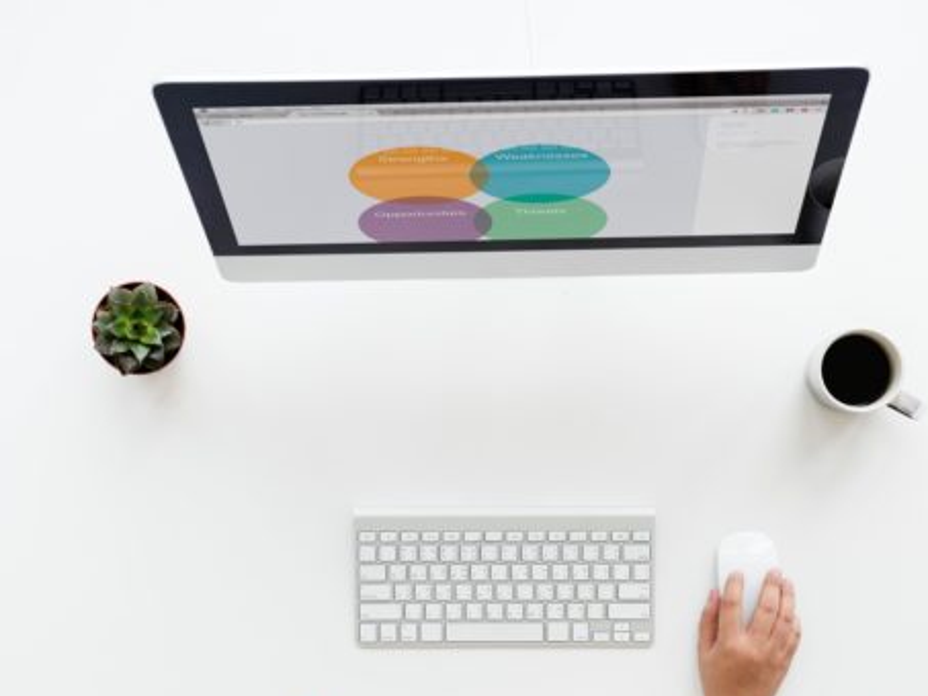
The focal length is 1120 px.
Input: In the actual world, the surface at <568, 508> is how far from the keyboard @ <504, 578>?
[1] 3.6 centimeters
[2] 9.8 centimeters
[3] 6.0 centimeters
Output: 2
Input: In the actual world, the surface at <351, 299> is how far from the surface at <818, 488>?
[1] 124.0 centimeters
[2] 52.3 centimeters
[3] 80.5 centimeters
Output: 2
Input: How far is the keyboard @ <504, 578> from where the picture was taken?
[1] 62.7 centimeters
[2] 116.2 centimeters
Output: 2
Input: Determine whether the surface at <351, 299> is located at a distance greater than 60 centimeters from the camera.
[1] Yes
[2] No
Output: 1
